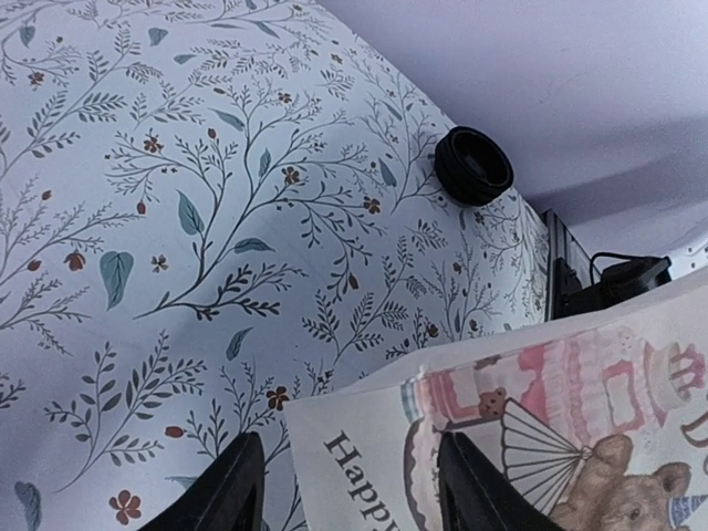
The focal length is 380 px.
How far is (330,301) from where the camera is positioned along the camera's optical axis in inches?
9.95

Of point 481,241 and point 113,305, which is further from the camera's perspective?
point 481,241

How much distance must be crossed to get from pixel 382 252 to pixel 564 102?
39.4cm

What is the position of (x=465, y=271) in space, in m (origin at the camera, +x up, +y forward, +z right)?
(-0.011, 0.355, 0.111)

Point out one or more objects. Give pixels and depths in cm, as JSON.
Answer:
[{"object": "floral tablecloth", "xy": [199, 221], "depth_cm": 22.2}]

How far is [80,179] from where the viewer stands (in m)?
0.184

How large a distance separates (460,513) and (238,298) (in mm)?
174

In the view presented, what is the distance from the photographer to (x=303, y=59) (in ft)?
1.183

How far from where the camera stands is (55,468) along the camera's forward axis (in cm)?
12.0

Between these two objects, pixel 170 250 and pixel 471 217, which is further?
pixel 471 217

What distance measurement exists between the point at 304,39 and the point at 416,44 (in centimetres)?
18.0

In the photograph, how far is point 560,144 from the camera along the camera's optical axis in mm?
501

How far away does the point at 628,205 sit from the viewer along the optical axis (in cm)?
52.0

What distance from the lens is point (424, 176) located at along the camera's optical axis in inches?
15.19

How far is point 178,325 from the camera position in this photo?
188mm

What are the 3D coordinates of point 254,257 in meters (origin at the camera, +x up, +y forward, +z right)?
(0.002, 0.234, -0.061)

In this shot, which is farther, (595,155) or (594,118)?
(595,155)

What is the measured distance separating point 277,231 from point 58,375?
0.164 m
